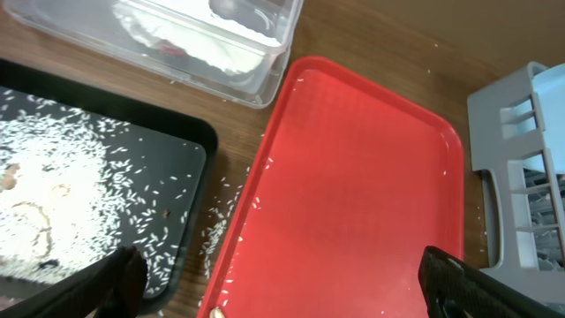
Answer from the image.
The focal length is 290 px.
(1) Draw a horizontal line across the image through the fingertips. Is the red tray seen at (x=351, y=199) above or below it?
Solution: above
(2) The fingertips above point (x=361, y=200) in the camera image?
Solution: no
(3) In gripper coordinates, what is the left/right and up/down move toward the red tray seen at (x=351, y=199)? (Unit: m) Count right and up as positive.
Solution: (0.089, -0.138)
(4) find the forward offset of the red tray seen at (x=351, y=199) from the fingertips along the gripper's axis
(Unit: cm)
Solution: 24.1
